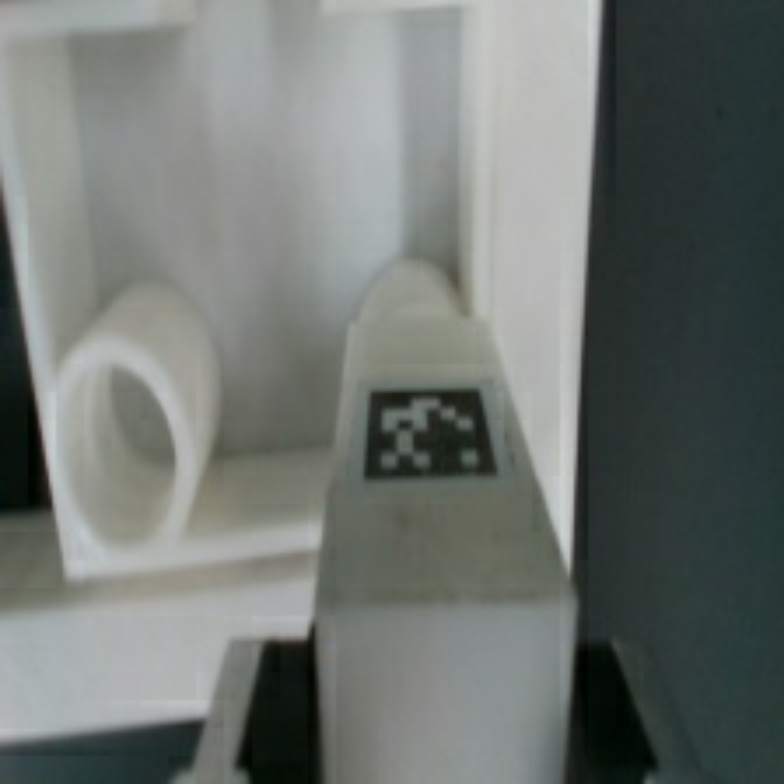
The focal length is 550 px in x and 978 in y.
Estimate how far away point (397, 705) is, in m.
0.07
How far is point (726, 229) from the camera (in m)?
0.15
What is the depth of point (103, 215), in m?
0.14
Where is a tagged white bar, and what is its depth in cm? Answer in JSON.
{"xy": [435, 526], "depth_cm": 7.3}
